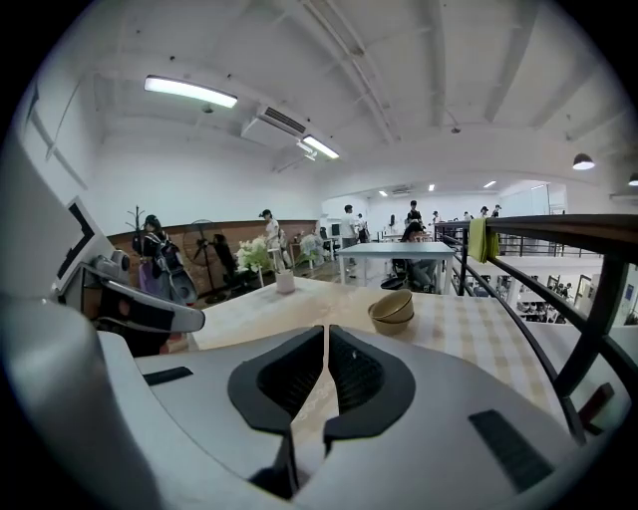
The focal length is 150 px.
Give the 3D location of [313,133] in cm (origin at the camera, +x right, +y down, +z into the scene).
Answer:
(-24.2, -256.4, 267.8)

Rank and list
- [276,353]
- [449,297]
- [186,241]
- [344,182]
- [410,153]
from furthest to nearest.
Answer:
[344,182] > [410,153] > [186,241] > [449,297] > [276,353]

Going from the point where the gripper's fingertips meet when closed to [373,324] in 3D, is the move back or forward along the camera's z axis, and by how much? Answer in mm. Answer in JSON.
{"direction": "forward", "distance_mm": 228}

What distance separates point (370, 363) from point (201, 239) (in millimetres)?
2981

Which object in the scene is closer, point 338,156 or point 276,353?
point 276,353

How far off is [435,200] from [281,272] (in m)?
5.444

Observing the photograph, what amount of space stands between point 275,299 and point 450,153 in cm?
454.8

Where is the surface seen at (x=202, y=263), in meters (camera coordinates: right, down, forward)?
(-2.118, 0.144, 2.199)

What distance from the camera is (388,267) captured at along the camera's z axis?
3.385 meters

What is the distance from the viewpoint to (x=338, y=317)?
0.418m

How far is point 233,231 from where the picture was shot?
2796 mm

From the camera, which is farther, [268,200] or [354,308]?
[268,200]

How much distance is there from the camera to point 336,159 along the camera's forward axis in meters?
4.206

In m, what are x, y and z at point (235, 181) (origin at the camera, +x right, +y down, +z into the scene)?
(-1.885, -1.555, 2.734)

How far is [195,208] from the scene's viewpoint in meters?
2.156

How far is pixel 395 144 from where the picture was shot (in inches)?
126.89

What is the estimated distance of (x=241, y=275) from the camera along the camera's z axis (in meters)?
2.230

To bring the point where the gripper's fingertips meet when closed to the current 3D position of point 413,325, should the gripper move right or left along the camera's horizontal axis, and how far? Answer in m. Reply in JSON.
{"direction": "right", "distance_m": 0.228}

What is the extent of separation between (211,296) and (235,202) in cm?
192.0

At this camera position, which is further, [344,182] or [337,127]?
[344,182]

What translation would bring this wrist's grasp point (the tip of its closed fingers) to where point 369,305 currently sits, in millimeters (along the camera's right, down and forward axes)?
(150, 109, 357)

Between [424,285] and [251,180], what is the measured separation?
390.8 cm

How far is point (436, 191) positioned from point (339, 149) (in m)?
3.358

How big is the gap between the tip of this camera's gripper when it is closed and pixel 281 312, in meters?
0.411

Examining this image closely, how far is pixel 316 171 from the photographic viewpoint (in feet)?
15.532

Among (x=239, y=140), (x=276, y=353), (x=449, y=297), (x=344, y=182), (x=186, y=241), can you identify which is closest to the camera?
(x=276, y=353)

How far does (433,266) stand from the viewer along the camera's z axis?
196.6 cm
